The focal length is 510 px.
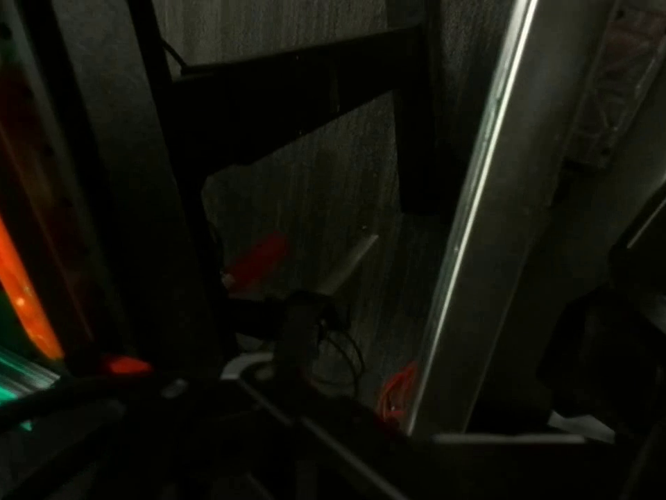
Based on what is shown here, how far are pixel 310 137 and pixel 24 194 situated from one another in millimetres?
880

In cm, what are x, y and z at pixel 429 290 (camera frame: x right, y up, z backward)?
(21.7, -9.1, -112.8)

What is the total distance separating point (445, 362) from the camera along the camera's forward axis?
15.7 cm

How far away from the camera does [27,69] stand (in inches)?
8.79

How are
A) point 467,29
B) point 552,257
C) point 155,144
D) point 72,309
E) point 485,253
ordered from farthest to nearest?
point 467,29 → point 72,309 → point 155,144 → point 552,257 → point 485,253

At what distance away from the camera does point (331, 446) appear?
0.279 feet

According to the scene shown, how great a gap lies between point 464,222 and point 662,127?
9.3 cm

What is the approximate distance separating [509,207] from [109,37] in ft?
0.586

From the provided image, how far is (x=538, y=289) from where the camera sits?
0.702 feet

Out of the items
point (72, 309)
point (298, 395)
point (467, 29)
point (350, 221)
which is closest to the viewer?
point (298, 395)

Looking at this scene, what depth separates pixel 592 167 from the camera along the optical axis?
17.6 cm

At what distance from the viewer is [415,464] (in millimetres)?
79

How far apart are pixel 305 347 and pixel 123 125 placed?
154 mm

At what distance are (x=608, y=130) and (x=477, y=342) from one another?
3.32 inches

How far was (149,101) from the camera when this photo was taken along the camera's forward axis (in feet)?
0.724

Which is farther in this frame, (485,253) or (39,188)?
(39,188)

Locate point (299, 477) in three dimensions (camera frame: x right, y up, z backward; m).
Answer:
(-0.006, -0.043, -0.097)

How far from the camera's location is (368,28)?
942 mm

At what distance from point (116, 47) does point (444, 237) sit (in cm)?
90.9

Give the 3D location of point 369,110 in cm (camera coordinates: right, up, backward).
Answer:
(7.3, 27.6, -100.8)

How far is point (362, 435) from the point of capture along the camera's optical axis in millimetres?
87

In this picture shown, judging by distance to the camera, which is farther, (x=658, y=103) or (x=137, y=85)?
(x=137, y=85)
